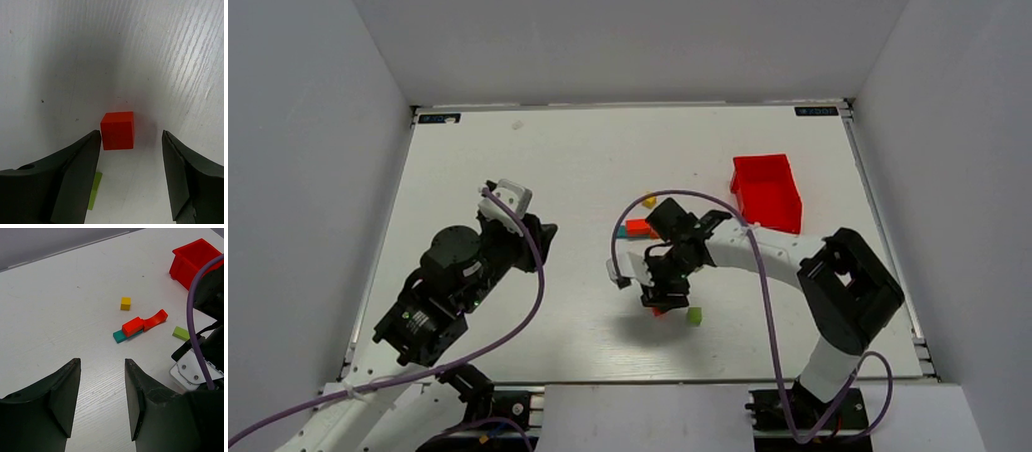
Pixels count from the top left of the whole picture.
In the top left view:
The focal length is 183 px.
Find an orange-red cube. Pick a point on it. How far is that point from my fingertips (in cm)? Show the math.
Where the fingertips would meet: pixel (130, 135), depth ≈ 14.9 cm
Orange-red cube: pixel (117, 130), depth ≈ 14.5 cm
Ahead = object depth - fingertip depth = 14.5 - 14.9 = -0.4 cm
Right of the fingertips ≈ -1.0 cm
Down from the fingertips ≈ -0.4 cm
Total distance = sqrt(ahead^2 + right^2 + down^2) = sqrt((-0.4)^2 + (-1.0)^2 + (-0.4)^2) = 1.1 cm
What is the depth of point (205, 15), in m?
0.140
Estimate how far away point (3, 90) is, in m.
0.161
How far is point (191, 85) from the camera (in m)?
0.157
